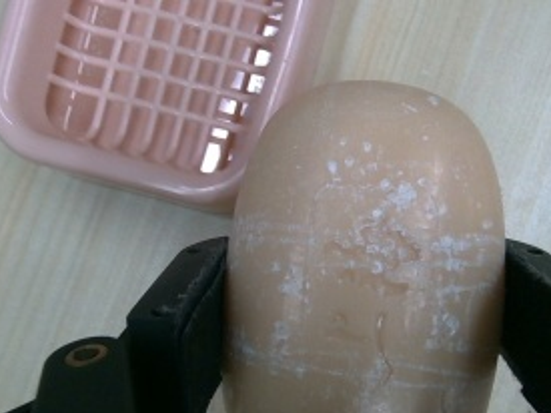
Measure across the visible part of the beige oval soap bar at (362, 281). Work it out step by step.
True span ≈ 5.1 cm
Opposite edges: (230, 277), (502, 286)
Apparent span = √((502 − 230)² + (286 − 277)²) = 272 px
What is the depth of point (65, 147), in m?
0.12
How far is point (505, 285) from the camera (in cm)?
8.7
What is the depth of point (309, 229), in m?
0.07
